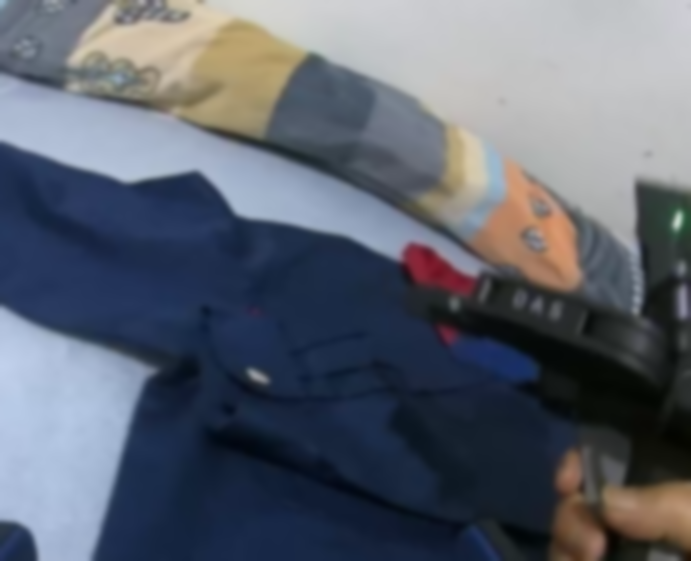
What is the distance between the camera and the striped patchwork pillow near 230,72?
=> 57.8 centimetres
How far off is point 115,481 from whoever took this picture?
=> 20.0 centimetres
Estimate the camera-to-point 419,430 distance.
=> 31.9 centimetres
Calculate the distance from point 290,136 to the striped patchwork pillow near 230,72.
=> 11.3 centimetres
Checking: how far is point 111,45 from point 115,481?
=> 55.3 centimetres
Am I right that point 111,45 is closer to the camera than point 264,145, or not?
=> yep
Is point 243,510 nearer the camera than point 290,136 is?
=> yep
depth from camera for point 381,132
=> 61.5 centimetres
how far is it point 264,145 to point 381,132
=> 15.6 centimetres
